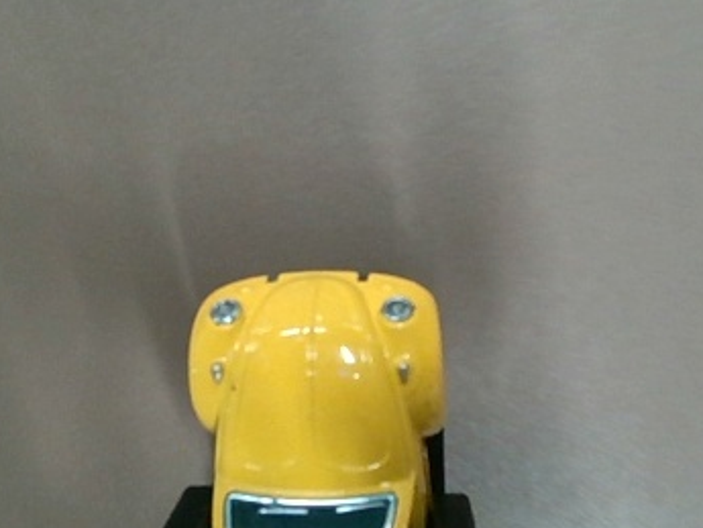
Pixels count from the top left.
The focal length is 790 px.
car in view: yes
